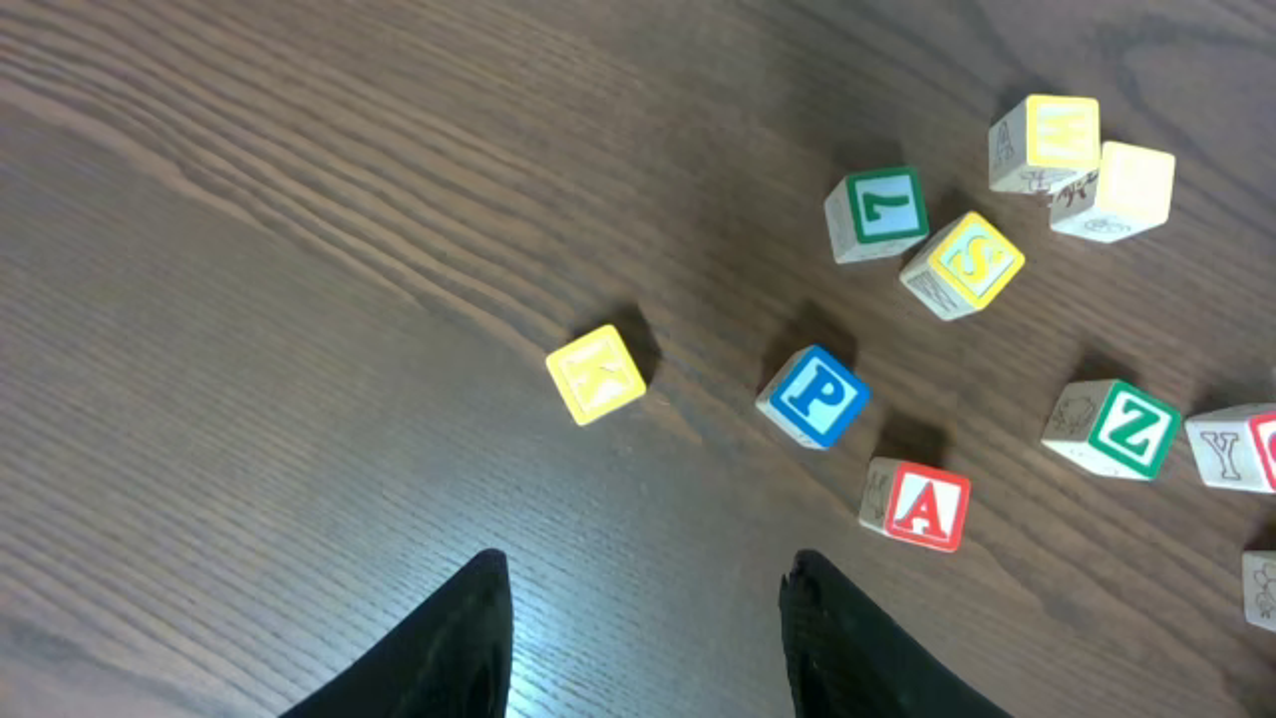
Q1. How wide does the yellow cube seen at (595, 375) measure?
Options: 0.008 meters | 0.016 meters | 0.030 meters | 0.056 meters
A1. 0.030 meters

